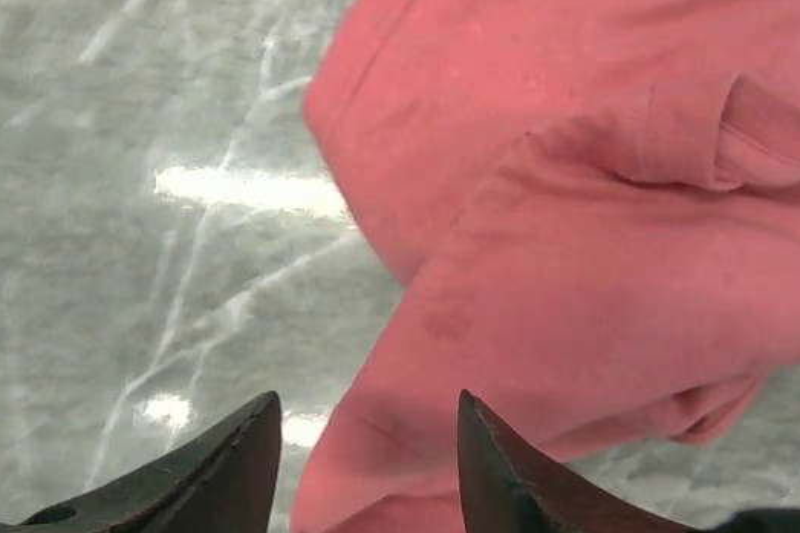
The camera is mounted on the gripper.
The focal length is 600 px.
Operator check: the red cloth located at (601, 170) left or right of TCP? The red cloth located at (601, 170) lies to the gripper's right.
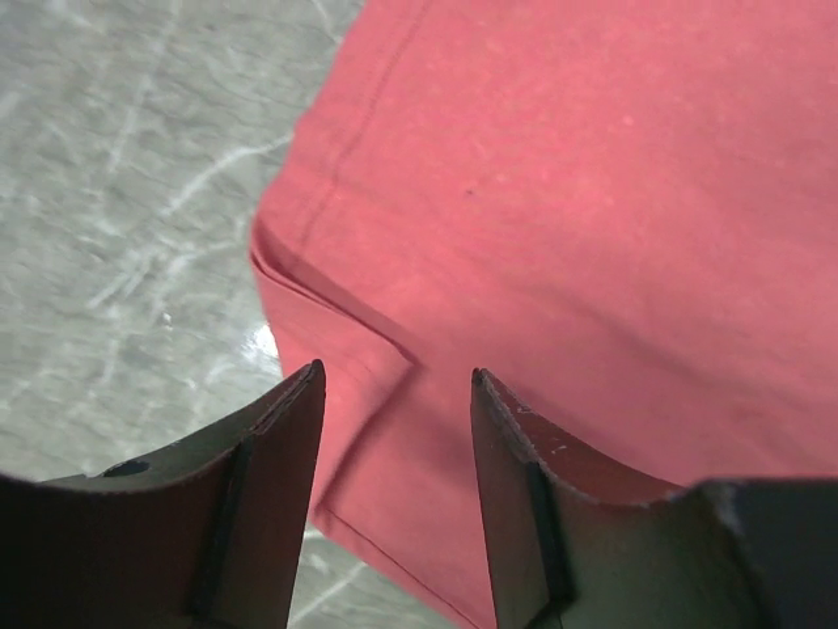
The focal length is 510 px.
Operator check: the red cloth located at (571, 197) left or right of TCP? The red cloth located at (571, 197) lies to the gripper's right.
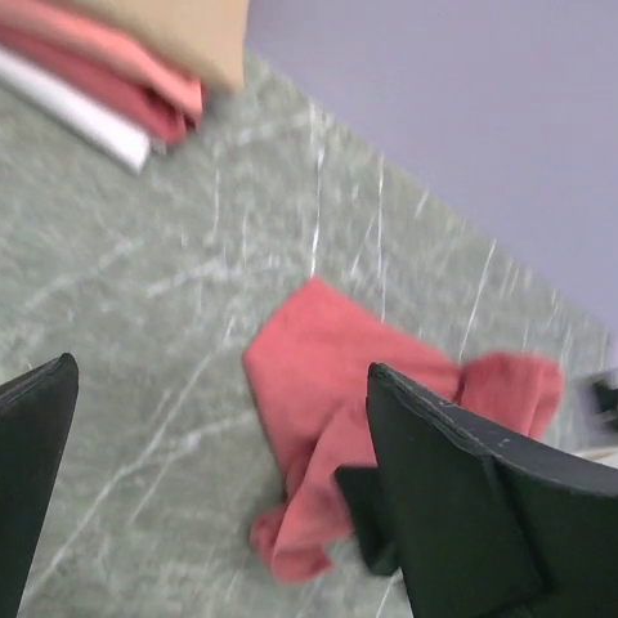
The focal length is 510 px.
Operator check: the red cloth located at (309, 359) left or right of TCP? The red cloth located at (309, 359) lies to the gripper's right.
